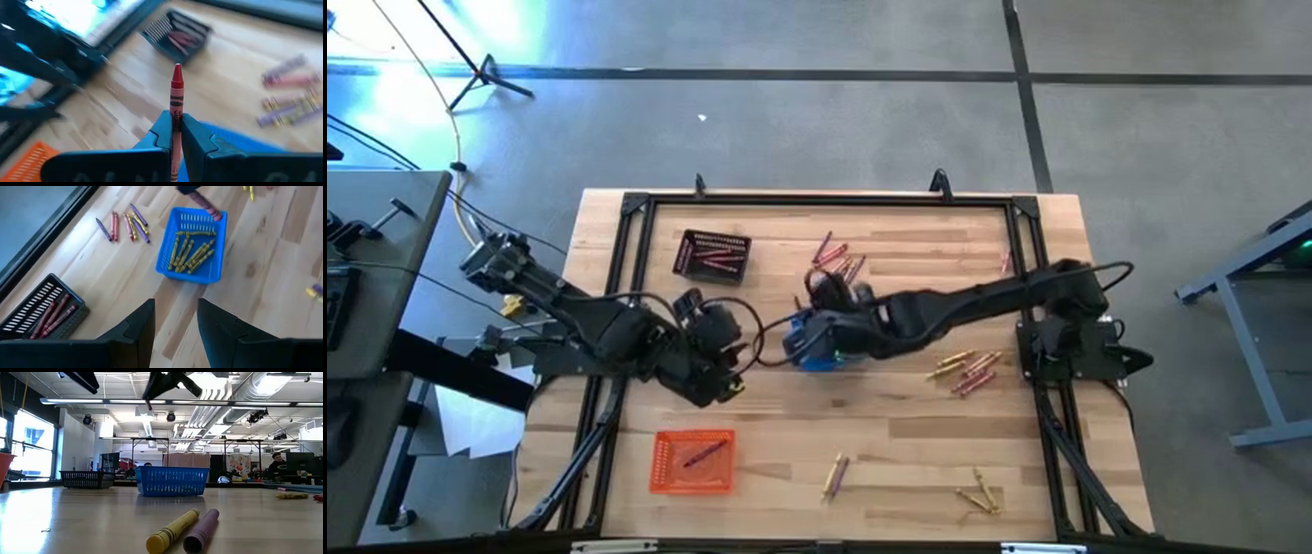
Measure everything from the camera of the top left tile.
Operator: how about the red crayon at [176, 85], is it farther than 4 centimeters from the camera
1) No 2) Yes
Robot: 2) Yes
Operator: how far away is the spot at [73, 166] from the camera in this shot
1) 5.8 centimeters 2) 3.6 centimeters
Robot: 2) 3.6 centimeters
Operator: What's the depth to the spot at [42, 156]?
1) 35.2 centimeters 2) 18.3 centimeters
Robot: 1) 35.2 centimeters
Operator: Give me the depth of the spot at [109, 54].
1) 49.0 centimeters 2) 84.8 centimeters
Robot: 1) 49.0 centimeters
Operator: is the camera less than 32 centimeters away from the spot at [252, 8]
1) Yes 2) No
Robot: 2) No
